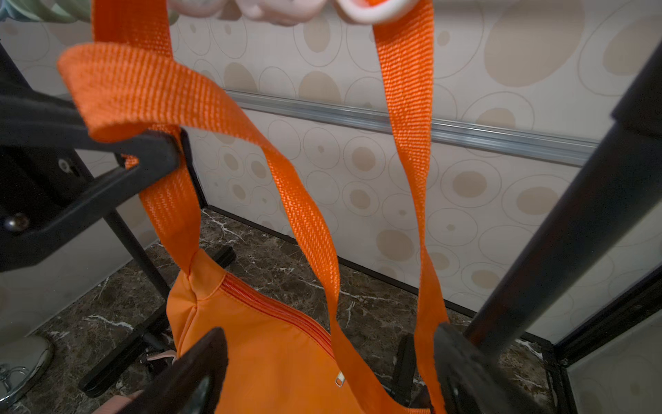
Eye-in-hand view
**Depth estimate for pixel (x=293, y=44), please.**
46.3 cm

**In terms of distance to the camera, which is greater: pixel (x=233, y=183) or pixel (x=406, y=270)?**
pixel (x=233, y=183)

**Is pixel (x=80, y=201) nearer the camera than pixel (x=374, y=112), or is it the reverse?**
pixel (x=80, y=201)

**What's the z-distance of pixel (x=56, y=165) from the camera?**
11.0 cm

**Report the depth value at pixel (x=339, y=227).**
70.0 cm

